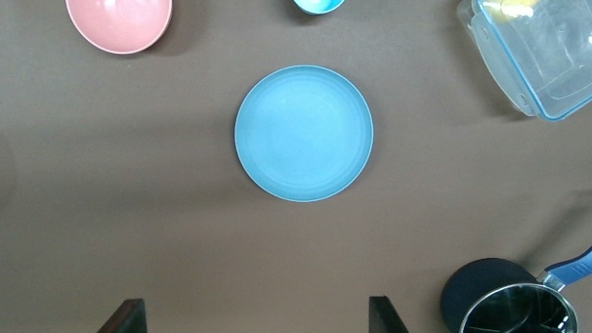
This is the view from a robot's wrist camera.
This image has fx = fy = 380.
### Find the distance between the blue plate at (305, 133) and the camera.
About 56.0 centimetres

### how far left or right do the fingers have to go to be in line with the blue plate
Right: 4.6 centimetres

### Given the wrist camera frame, should the end effector be moved up or down to point directly at the blue plate?
Up

